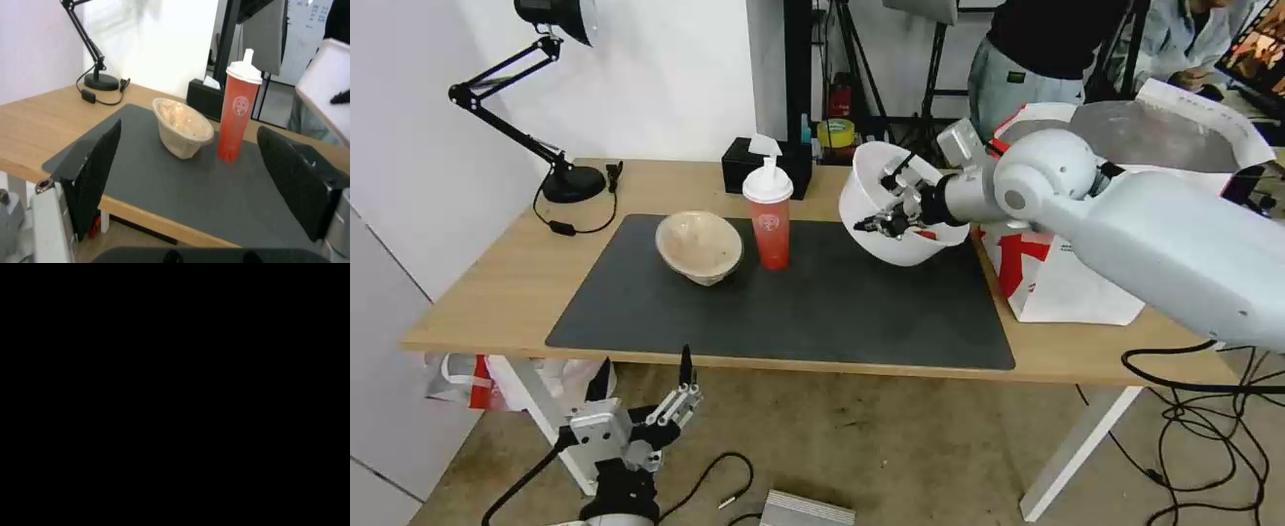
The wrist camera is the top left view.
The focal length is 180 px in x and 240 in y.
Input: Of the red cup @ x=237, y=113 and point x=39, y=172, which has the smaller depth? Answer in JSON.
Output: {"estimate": "point x=39, y=172"}
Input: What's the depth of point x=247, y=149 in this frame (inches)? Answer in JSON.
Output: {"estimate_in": 22.6}
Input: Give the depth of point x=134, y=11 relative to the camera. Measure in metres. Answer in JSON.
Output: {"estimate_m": 0.878}
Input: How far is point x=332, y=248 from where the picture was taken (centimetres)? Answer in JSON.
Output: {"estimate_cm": 7.2}
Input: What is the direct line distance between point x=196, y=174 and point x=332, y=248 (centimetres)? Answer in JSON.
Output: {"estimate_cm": 33.8}
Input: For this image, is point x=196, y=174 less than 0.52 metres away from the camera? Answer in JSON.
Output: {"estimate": true}
